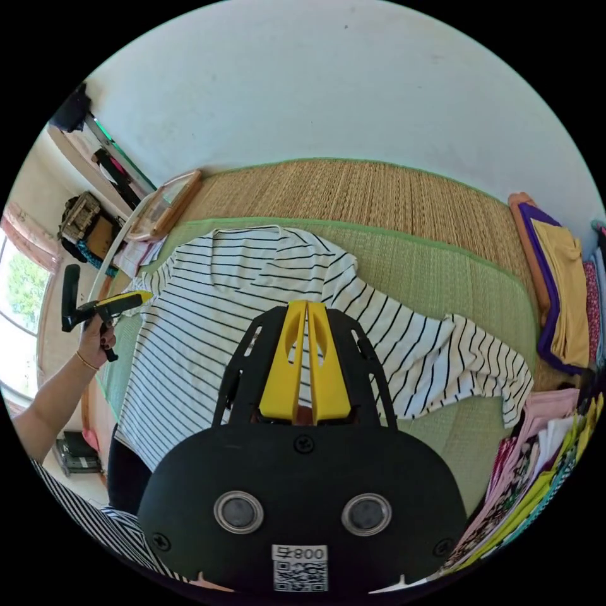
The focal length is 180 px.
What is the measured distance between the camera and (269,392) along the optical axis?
64 millimetres

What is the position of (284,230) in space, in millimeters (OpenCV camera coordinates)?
(-40, -153, 324)

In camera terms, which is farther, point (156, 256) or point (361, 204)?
point (156, 256)

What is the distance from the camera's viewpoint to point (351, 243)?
298 millimetres

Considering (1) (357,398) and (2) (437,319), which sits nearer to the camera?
(1) (357,398)

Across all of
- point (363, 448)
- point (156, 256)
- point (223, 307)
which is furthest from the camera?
point (156, 256)

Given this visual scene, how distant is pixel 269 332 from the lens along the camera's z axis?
90 mm

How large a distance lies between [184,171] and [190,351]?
2.500 feet

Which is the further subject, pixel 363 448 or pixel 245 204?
pixel 245 204

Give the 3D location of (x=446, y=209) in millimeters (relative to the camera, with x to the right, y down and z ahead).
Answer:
(306, -215, 273)

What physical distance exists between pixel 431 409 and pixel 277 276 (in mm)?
324

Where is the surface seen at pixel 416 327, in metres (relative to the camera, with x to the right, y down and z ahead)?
(0.160, 0.026, 0.225)

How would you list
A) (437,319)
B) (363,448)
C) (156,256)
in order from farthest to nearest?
1. (156,256)
2. (437,319)
3. (363,448)

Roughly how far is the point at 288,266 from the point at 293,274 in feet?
0.067

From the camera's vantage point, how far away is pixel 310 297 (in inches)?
11.04

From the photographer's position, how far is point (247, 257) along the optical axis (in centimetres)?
33.5

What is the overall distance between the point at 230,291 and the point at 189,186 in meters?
0.502

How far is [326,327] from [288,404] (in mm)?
45

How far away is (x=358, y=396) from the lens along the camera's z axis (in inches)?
2.48

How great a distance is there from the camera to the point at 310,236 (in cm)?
31.1

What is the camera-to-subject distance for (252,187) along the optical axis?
0.423m

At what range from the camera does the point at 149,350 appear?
33.5 cm

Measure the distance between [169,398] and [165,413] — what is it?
0.044 meters
